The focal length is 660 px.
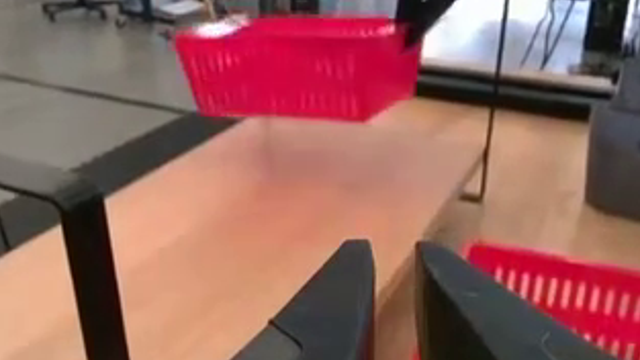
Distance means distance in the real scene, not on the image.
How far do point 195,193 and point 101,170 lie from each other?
2.54 meters

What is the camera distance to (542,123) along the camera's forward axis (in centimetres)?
71.5

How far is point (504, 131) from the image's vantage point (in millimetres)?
687

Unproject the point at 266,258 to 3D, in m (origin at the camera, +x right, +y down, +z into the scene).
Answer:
(-0.030, 0.044, 0.373)

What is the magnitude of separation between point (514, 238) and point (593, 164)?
0.09m

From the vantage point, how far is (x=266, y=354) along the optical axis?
6.9cm

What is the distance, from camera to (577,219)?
51.3cm

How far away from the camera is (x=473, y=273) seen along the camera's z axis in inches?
3.73

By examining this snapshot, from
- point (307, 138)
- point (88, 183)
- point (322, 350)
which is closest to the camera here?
point (322, 350)

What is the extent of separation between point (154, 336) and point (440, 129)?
0.45m

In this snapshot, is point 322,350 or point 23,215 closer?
point 322,350

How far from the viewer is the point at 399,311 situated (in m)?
0.40

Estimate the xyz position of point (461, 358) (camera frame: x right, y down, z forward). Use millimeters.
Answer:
(17, 22, 81)

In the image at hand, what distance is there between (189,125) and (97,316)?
325.7 centimetres

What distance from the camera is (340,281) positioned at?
3.55 inches

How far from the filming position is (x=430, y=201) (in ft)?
1.43

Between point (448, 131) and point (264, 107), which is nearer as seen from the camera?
point (264, 107)

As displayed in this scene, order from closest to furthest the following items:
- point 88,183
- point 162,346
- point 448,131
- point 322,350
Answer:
1. point 322,350
2. point 88,183
3. point 162,346
4. point 448,131

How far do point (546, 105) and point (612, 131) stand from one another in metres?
0.25

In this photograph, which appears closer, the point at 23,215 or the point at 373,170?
the point at 373,170

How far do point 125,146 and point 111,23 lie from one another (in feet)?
8.46

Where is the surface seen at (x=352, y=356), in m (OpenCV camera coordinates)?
(0.003, 0.018, 0.069)

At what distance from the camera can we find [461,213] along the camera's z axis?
1.717 feet
